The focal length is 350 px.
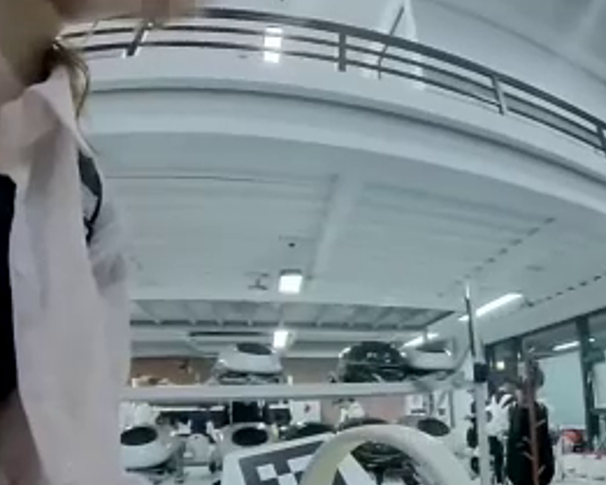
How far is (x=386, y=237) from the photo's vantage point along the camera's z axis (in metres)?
3.34

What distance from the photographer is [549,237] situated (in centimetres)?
298.7

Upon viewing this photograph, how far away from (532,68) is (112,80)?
3.76 meters

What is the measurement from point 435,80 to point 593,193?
1469mm

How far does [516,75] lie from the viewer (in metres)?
3.19

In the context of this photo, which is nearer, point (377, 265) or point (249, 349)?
point (249, 349)

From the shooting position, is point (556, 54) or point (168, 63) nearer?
point (168, 63)

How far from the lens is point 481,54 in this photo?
322.3cm

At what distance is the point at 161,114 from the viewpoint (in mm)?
1950

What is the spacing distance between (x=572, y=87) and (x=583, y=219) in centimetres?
218.1

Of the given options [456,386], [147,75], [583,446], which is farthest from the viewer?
[583,446]

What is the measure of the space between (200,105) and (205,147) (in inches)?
8.91

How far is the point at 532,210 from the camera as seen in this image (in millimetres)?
2240

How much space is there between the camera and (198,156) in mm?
2087

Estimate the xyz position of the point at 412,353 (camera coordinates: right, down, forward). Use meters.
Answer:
(0.559, 0.561, 1.694)

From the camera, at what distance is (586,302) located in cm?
380.1

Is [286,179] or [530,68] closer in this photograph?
[286,179]

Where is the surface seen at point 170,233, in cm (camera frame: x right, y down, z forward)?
(-113.6, -11.1, 313.9)

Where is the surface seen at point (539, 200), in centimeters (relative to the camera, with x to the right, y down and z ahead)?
(156.7, -38.1, 213.0)

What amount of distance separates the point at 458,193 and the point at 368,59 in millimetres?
1300

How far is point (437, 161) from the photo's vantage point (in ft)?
6.53

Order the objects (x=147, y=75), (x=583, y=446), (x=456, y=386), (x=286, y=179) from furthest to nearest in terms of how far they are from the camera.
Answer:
1. (x=583, y=446)
2. (x=286, y=179)
3. (x=147, y=75)
4. (x=456, y=386)

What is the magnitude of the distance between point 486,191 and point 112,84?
7.408ft
